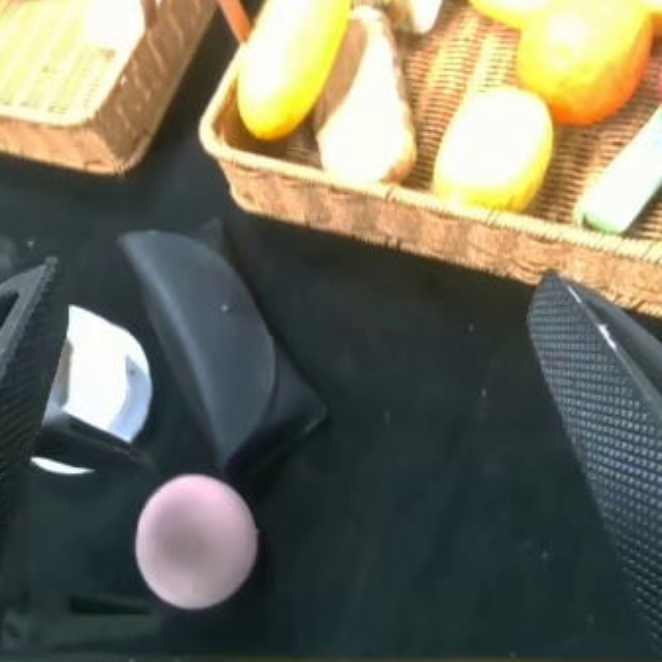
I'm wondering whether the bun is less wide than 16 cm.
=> Yes
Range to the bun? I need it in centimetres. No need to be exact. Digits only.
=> 34
